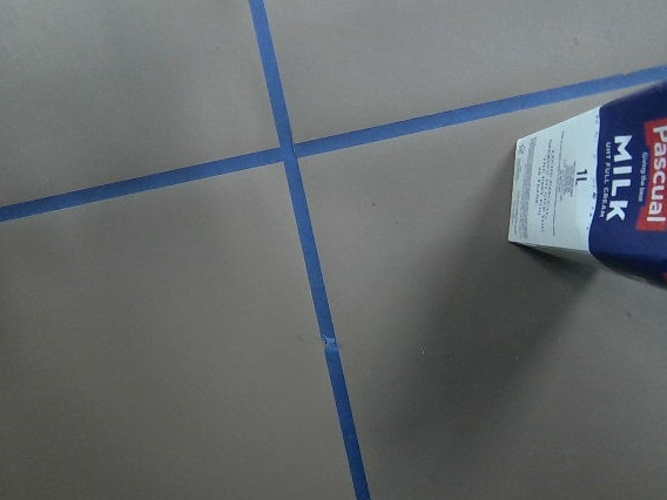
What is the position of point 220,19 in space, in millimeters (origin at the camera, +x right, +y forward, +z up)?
(-75, 358, 152)

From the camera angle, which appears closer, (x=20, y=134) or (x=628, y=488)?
(x=20, y=134)

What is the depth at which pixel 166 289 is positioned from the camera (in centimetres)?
36.9

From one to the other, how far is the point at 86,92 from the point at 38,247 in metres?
0.11

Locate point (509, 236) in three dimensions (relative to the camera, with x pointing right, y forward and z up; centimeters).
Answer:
(11.8, 37.1, 0.9)

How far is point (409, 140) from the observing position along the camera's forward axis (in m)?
0.37

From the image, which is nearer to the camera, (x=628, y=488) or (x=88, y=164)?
(x=88, y=164)

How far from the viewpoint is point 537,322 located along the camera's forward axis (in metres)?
0.38

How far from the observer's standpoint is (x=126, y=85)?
0.36m

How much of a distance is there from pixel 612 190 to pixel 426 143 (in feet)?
0.46

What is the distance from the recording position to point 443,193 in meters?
0.37

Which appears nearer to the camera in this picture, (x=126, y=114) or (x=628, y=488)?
(x=126, y=114)

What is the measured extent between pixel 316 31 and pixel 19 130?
0.21 meters

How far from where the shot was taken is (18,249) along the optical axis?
365 millimetres

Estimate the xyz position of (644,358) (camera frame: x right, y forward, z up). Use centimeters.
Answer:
(21.3, 37.9, -7.5)

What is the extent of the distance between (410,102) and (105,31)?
20.8 centimetres

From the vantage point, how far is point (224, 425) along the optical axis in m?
0.38

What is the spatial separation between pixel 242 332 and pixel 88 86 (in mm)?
194

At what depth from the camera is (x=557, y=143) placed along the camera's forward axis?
303 mm

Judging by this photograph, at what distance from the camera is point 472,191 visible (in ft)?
1.21

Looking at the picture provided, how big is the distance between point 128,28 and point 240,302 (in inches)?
7.72
